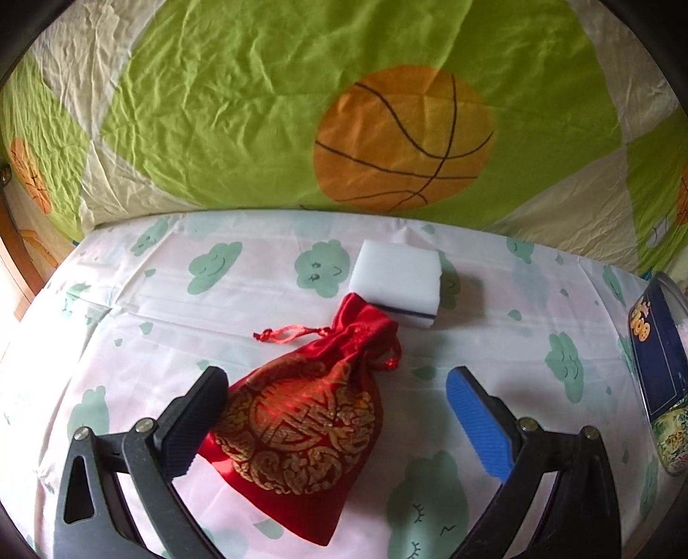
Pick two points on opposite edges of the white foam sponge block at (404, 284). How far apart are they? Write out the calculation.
True size: about 5.7 cm
Endpoints: (351, 274), (440, 292)
Apparent size = sqrt((440 - 351)^2 + (292 - 274)^2) = 91 px
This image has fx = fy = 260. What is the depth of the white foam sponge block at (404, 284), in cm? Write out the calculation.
Distance = focal length * true size / apparent size = 260 * 5.7 / 91 = 16.3 cm
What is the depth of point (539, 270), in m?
0.213
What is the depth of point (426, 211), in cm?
23.9
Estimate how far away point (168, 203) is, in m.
0.242
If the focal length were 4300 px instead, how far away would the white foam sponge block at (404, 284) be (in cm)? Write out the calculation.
Distance = focal length * true size / apparent size = 4300 * 5.7 / 91 = 269.3 cm
